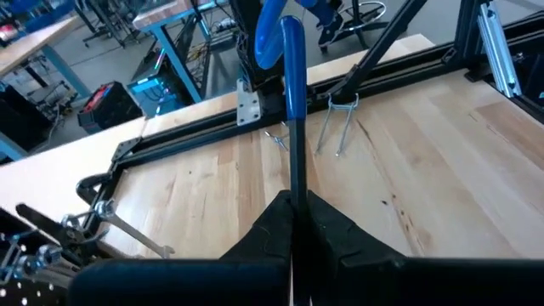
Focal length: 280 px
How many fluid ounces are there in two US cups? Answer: 16 fluid ounces
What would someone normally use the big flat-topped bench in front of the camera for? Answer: Working on or assembling things
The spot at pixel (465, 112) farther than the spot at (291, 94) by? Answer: 33.8 centimetres
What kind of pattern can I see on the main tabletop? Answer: It has wood grain in strips of lighter and darker tan.
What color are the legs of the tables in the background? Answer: Blue
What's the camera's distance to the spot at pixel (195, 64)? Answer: 231.6 centimetres
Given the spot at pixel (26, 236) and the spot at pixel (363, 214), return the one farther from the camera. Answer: the spot at pixel (363, 214)
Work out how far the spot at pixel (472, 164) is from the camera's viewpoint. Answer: 36.5 centimetres
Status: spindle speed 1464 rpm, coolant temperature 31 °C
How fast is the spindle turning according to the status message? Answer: The spindle is turning at 1464 rpm.
